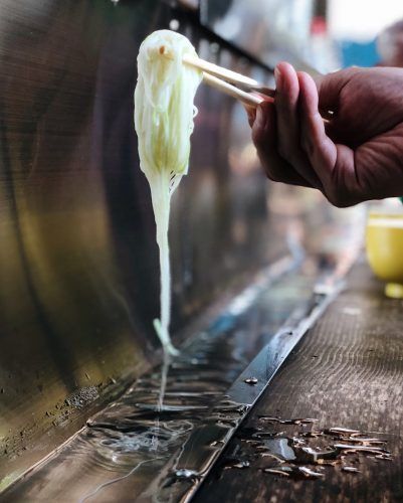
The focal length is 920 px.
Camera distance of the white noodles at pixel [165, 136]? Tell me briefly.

The white noodles at pixel [165, 136] is at a depth of 45.6 cm.

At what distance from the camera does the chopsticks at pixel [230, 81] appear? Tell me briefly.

From the viewpoint of this photo, the chopsticks at pixel [230, 81] is 45.8 cm away.

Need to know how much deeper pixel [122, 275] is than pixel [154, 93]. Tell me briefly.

The front-to-back separation from pixel [154, 93] back to pixel [122, 275] is 10.9 cm.

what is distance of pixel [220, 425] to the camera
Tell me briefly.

Seen from the camera, pixel [220, 425] lies at a depth of 41.6 cm.

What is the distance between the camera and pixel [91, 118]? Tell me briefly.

The estimated depth of pixel [91, 118] from the camera is 51.0 cm.

